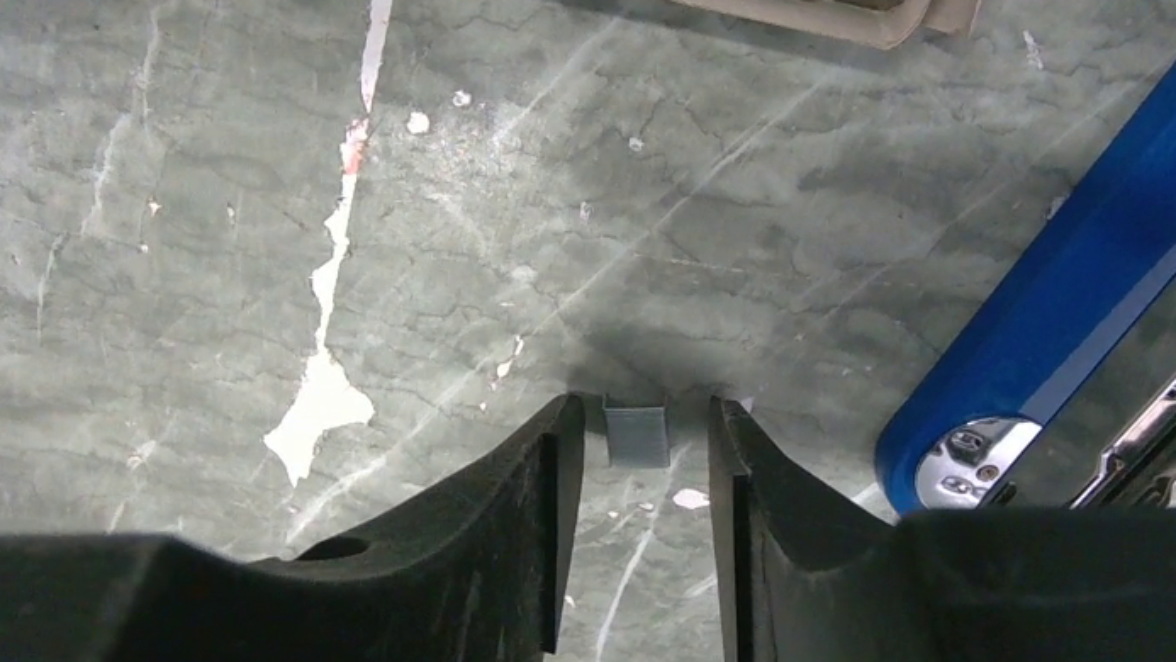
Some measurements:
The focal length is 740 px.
How wide do my fingers need to spread to hold the small grey staple block?

1.3 centimeters

Could you tell me how far apart the blue stapler at pixel [1129, 209] and the small grey staple block at pixel [635, 433] really are?

9.9 centimeters

Please tell me the depth of the small grey staple block as seen from the camera.

15.4 centimeters

